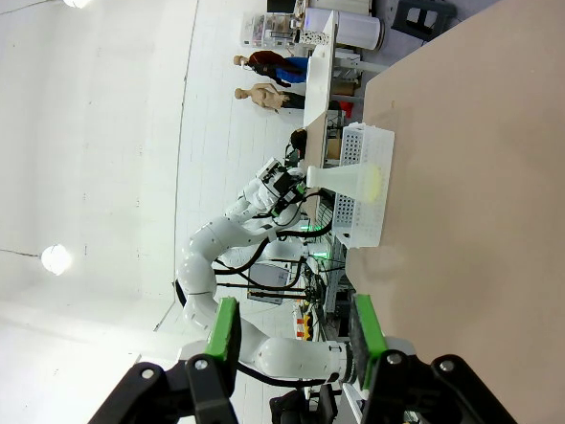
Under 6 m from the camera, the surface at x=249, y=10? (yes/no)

yes

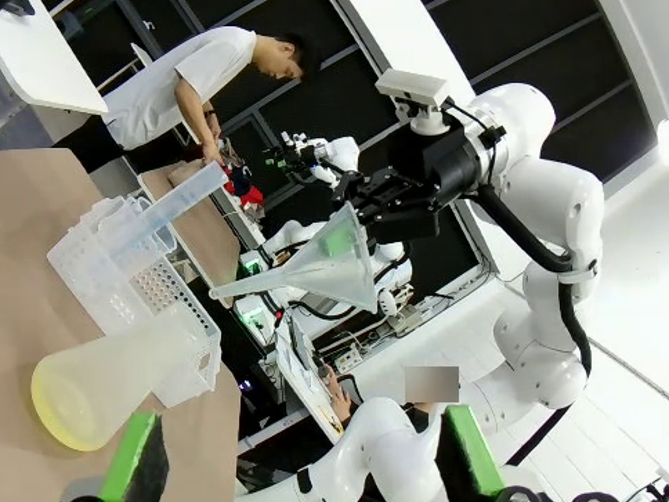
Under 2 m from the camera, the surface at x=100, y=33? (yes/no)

no

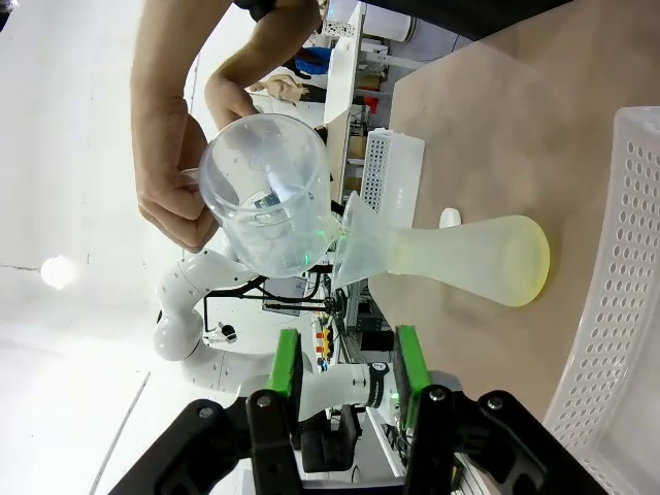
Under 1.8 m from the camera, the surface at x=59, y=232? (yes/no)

no

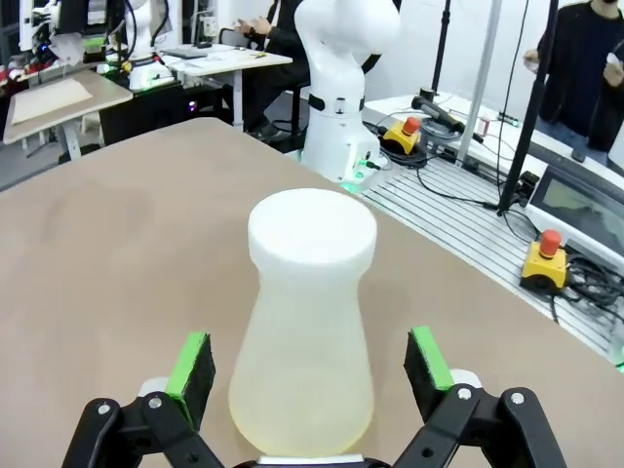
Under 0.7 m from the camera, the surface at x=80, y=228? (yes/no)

yes

